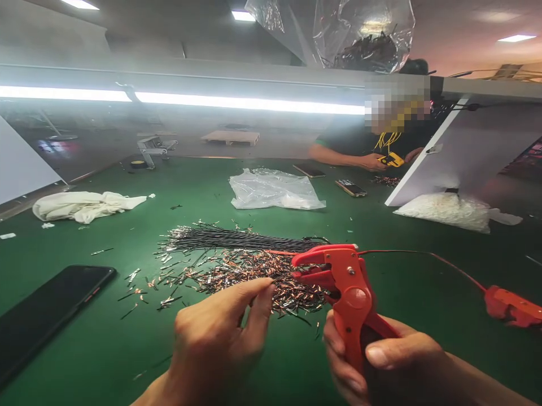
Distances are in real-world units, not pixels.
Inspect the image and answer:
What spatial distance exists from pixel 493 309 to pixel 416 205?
0.965 feet

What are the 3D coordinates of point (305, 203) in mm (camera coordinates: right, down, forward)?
(94, 3, 478)

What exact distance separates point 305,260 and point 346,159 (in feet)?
2.36

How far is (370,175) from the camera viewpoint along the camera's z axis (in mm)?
735

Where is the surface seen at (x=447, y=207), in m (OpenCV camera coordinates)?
(0.436, 0.013, 0.420)

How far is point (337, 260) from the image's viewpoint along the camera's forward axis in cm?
17.4

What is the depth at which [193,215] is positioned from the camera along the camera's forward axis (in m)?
0.46

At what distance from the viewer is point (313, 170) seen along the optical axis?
0.77m

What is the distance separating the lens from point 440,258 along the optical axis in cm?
34.8

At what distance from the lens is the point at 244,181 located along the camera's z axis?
1.773 ft

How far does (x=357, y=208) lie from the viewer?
0.51 m

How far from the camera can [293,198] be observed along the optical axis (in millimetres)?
476

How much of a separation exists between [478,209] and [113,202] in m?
0.87

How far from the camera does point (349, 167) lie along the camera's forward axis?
32.31 inches

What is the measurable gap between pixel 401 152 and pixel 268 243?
69.5 cm

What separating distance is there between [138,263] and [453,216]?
2.263 feet

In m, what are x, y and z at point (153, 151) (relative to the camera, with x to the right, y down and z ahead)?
(-0.430, -0.254, 0.669)
